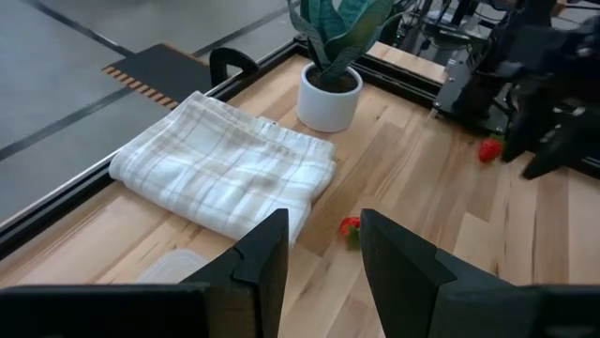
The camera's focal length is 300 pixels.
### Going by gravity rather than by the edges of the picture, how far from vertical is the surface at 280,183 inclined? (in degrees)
82

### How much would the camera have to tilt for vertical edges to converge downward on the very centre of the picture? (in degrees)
42

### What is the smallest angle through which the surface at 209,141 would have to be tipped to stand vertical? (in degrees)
69

